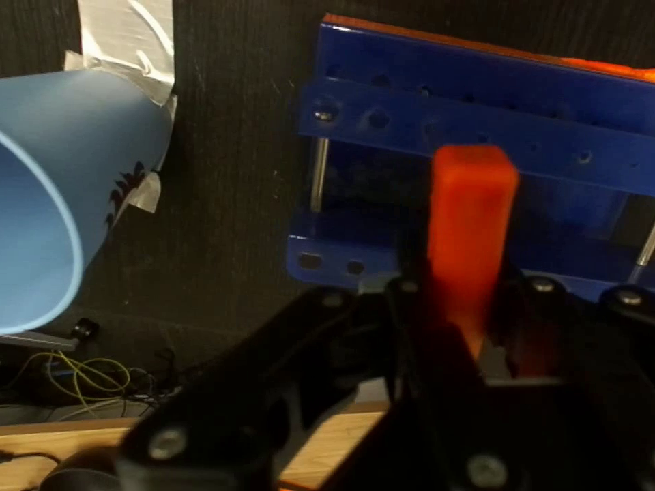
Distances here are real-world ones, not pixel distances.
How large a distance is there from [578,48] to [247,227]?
213 mm

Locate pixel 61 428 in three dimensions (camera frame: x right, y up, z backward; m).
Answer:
(-0.415, -0.287, -0.823)

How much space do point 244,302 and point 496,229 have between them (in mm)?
245

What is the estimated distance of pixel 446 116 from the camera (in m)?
0.187

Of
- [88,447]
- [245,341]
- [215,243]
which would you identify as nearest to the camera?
[245,341]

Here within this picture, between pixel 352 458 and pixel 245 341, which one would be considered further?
pixel 245 341

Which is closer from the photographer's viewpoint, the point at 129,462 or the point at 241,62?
the point at 129,462

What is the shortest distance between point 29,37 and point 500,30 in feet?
0.806

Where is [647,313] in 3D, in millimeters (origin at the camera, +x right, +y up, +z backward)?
(73, -16, -108)

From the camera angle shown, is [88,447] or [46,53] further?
[88,447]

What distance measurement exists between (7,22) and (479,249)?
0.277 metres

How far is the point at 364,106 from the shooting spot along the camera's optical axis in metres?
0.190

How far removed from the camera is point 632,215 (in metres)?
0.279

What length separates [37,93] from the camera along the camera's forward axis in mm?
192

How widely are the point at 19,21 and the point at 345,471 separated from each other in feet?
0.976

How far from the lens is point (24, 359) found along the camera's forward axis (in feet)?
5.581

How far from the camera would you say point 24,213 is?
0.243 meters

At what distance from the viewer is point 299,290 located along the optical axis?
0.338 meters

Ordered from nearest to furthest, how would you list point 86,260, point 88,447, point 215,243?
point 86,260 < point 215,243 < point 88,447

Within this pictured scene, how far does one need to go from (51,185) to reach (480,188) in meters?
0.130

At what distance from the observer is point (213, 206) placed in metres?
0.315

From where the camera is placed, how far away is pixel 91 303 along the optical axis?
0.365 meters

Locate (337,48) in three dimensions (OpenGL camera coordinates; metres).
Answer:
(0.004, 0.080, -0.204)
